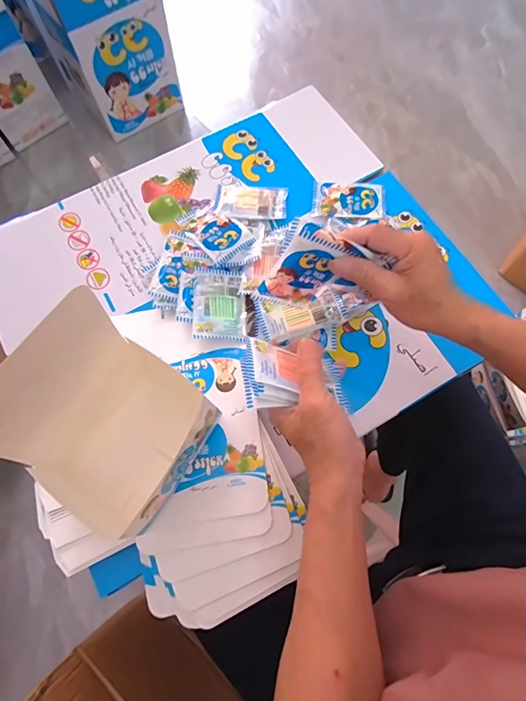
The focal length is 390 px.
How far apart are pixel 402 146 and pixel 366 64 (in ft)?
1.309

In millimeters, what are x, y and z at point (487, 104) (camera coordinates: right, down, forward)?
(798, -877, 1383)

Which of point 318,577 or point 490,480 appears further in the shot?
point 490,480

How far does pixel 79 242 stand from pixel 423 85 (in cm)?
144.3

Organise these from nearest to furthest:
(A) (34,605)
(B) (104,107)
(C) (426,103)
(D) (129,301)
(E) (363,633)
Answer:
1. (E) (363,633)
2. (D) (129,301)
3. (A) (34,605)
4. (B) (104,107)
5. (C) (426,103)

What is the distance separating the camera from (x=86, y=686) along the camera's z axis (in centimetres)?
42.8

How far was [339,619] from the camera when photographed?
30.2 cm

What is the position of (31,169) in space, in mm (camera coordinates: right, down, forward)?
(-822, -643, 1379)

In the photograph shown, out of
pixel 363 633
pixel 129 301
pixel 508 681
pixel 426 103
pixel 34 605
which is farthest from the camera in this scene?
pixel 426 103

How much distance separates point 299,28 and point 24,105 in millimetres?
1049

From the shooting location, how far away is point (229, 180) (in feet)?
1.880

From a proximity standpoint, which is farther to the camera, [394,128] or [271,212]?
[394,128]

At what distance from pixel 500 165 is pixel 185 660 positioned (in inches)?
62.90

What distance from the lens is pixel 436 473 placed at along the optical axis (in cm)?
53.5

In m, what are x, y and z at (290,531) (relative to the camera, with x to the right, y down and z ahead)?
(0.029, 0.185, 0.398)

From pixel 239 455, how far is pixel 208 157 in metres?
0.442

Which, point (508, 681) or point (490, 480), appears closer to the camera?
point (508, 681)

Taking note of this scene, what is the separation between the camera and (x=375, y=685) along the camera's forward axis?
0.300 m

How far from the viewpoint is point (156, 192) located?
0.568 metres

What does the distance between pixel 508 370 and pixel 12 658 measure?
1160 mm

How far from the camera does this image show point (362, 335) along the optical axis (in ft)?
1.626

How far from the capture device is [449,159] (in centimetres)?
127.5

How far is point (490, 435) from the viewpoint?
0.564 meters
